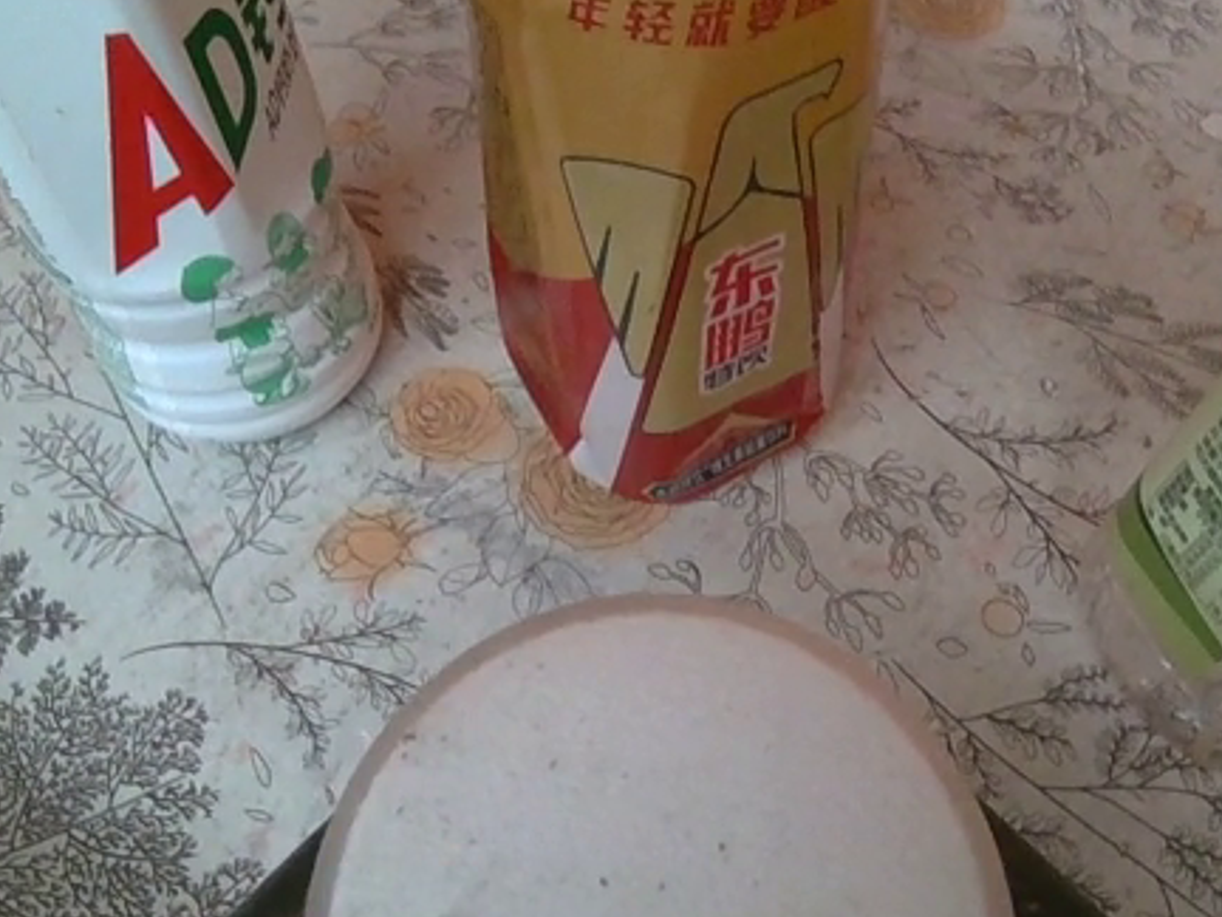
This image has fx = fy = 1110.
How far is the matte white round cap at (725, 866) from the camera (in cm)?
7.8
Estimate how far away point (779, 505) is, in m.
0.256
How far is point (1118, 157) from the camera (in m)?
0.311
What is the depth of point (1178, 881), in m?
0.213
